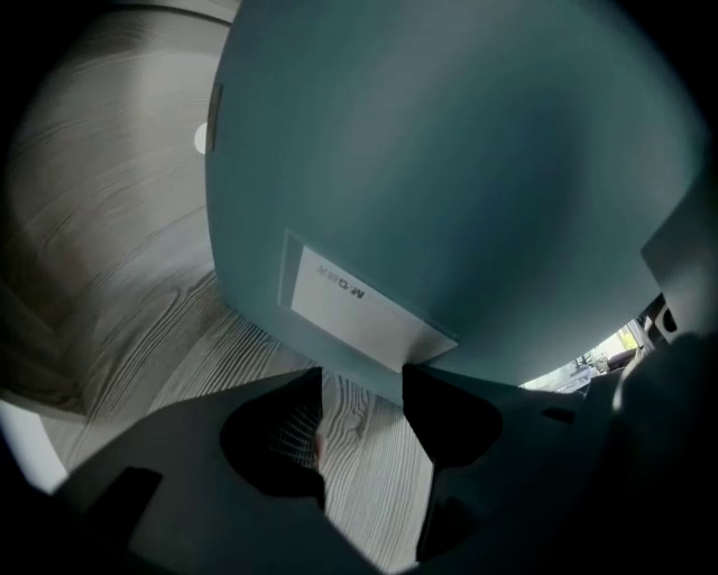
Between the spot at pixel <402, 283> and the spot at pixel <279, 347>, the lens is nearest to the spot at pixel <402, 283>.
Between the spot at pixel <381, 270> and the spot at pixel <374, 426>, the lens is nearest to the spot at pixel <381, 270>.
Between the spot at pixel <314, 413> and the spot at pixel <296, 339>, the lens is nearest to the spot at pixel <314, 413>.
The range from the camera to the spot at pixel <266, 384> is 5.8 cm.
